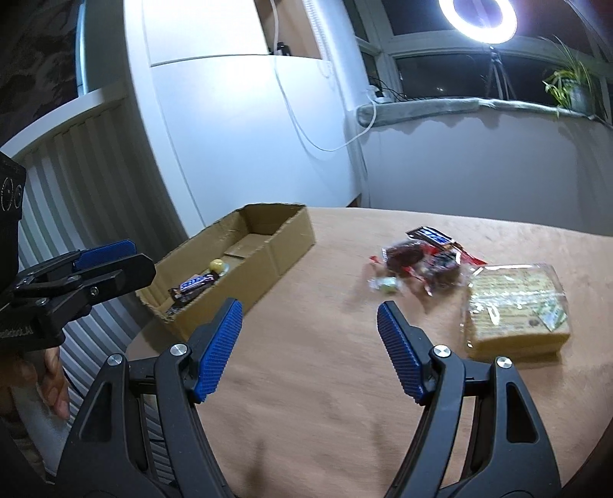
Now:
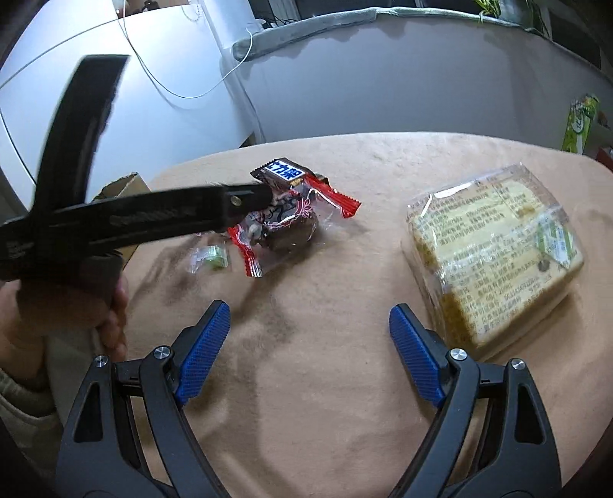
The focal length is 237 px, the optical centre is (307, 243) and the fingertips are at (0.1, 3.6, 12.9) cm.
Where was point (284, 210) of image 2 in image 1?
[446, 260]
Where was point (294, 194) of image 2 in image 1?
[450, 252]
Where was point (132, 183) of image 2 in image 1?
[304, 214]
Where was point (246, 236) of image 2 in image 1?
[417, 273]
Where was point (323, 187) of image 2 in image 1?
[462, 252]
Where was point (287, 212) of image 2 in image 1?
[448, 262]
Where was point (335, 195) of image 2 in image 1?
[470, 258]
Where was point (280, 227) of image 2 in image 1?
[446, 269]
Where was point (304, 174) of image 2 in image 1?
[451, 242]
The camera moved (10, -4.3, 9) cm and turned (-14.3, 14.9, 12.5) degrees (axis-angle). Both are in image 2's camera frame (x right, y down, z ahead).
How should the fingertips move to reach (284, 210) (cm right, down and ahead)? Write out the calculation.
Same point in image 1: (446, 260)
Lens distortion: too large to triangulate
Estimated depth ≈ 15.7 cm
Right of the camera = (x − centre x) × depth ÷ focal length = (284 − 307) × 15.7 ÷ 237 = -1.5 cm
Down from the camera = (y − centre y) × depth ÷ focal length = (210 − 243) × 15.7 ÷ 237 = -2.2 cm
Offset = (right, down, depth) − fingertips = (-1.5, -2.2, 15.7) − (0.1, 3.6, 12.9) = (-1.6, -5.8, 2.8) cm
Between the fingers? no
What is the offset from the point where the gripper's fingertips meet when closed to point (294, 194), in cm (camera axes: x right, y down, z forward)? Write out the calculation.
Same point in image 1: (450, 252)
Lens distortion: too large to triangulate
Estimated depth ≈ 16.3 cm
Right of the camera = (x − centre x) × depth ÷ focal length = (294 − 307) × 16.3 ÷ 237 = -0.9 cm
Down from the camera = (y − centre y) × depth ÷ focal length = (194 − 243) × 16.3 ÷ 237 = -3.4 cm
Offset = (right, down, depth) − fingertips = (-0.9, -3.4, 16.3) − (0.1, 3.6, 12.9) = (-1.0, -7.0, 3.4) cm
Between the fingers? no
